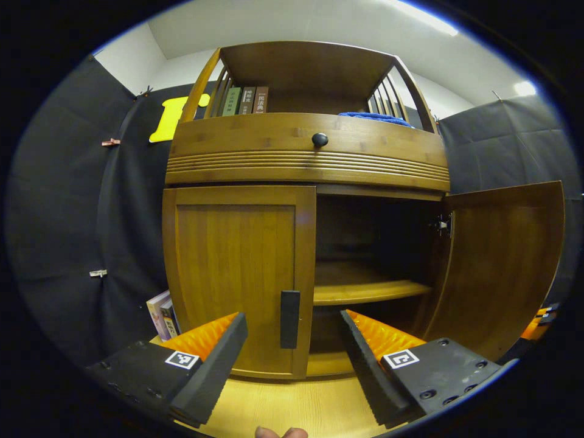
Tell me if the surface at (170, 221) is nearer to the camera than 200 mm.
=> no
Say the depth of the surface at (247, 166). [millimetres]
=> Around 317 mm.
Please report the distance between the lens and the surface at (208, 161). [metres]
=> Roughly 0.315 m.
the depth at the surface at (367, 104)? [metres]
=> Somewhere near 0.686 m.
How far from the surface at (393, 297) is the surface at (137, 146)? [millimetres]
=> 1202 mm or so.
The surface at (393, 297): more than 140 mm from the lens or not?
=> yes
